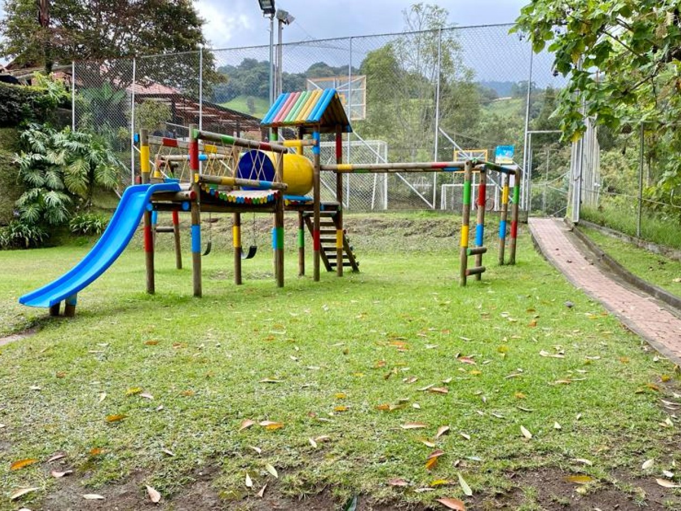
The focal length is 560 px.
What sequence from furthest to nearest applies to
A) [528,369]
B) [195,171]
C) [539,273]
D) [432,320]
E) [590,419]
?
1. [539,273]
2. [195,171]
3. [432,320]
4. [528,369]
5. [590,419]

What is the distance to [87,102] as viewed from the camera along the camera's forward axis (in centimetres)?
1735

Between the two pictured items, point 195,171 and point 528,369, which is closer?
point 528,369

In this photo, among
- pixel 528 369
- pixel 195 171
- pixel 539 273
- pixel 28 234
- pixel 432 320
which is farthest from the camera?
pixel 28 234

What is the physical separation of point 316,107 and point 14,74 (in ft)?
73.4

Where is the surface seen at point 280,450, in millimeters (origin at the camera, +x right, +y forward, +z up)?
(-271, 2528, -883)

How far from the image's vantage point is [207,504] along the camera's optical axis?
2.16 m

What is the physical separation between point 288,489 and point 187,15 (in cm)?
2624

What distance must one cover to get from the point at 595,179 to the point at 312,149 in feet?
27.1

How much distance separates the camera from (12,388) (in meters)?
3.42

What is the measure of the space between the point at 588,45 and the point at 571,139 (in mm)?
1179

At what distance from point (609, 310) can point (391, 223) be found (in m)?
8.67

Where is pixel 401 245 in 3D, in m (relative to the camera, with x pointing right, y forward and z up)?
(1.45, 13.02, 0.25)

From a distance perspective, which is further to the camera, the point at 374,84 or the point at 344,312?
the point at 374,84

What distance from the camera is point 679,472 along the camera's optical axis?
2.31m

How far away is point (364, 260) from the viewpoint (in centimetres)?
1158

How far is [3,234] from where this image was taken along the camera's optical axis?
14.0 m

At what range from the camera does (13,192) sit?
600 inches

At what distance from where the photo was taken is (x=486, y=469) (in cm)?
232

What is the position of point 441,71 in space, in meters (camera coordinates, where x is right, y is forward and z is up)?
(2.57, 14.07, 4.70)

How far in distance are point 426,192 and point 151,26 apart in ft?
54.0

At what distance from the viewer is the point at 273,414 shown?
2924 mm

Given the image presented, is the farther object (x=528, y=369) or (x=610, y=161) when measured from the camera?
(x=610, y=161)
